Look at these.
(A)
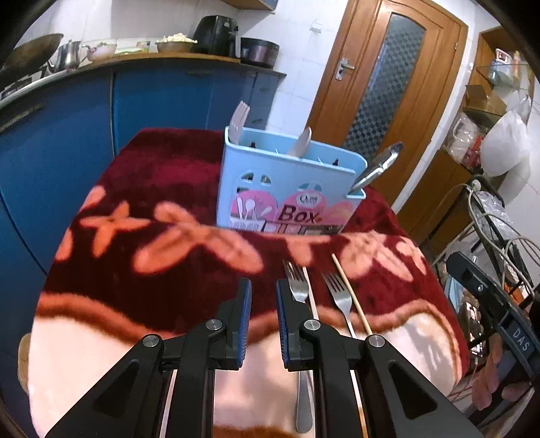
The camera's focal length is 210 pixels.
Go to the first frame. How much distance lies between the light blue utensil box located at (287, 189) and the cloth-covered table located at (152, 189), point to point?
approx 7.7 inches
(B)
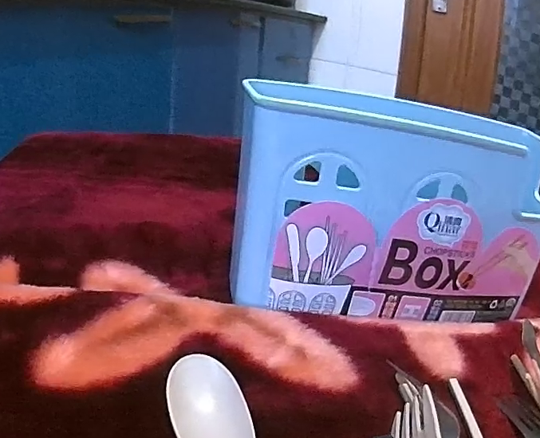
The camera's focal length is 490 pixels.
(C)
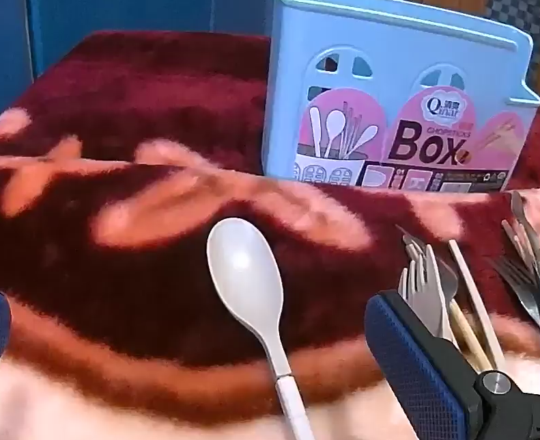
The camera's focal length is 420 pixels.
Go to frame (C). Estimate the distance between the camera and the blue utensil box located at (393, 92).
Estimated at 8.7 inches.
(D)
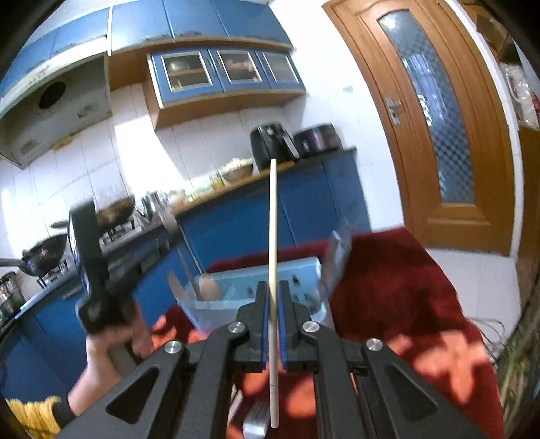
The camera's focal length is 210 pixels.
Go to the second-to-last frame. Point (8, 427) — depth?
The camera is 4.3 inches from point (8, 427).
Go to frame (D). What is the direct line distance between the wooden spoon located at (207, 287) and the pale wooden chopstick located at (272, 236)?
Around 4.9 inches, point to point.
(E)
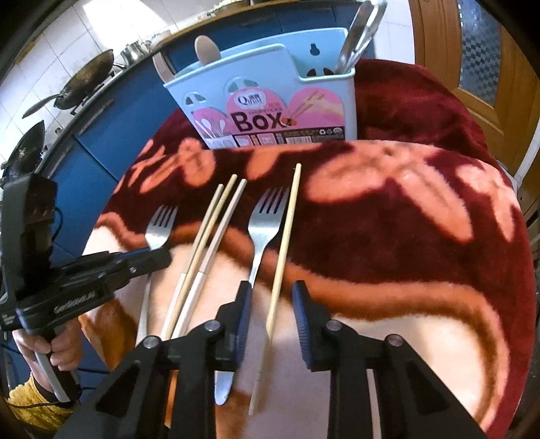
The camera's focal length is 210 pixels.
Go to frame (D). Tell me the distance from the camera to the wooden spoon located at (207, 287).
Somewhere near 8.6 inches.
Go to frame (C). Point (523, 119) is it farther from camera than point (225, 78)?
nope
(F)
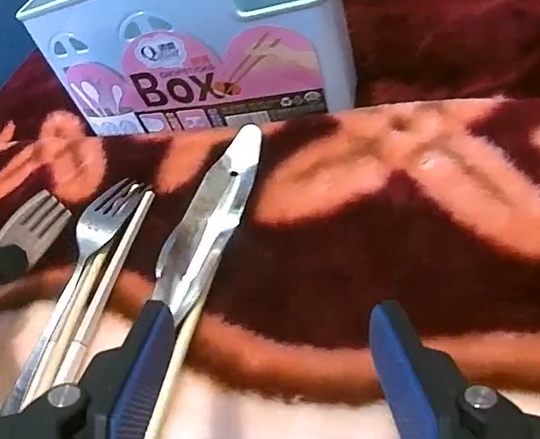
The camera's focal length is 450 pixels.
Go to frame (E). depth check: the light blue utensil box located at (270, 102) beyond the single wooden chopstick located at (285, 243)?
yep
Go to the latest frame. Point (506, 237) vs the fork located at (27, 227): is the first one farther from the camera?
nope
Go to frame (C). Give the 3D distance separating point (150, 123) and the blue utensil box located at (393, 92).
About 6.9 inches apart.
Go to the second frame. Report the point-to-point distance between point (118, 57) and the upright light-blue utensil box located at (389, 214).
That's roughly 26.8 inches.
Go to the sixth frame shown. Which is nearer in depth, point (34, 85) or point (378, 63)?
point (378, 63)
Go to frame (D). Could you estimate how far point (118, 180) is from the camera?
The camera is 36.2 inches from point (118, 180).
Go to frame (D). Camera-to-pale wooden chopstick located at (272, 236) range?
5.3 inches or so.
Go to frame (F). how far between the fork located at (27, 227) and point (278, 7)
6.7 inches or so.
